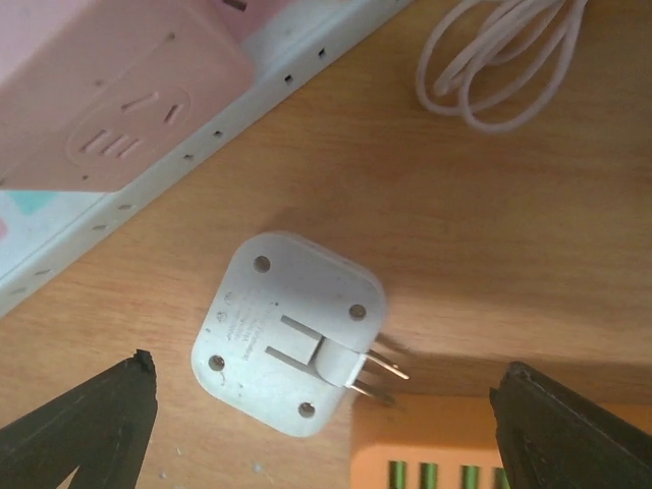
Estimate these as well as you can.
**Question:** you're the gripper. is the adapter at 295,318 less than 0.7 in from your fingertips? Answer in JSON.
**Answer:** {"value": false}

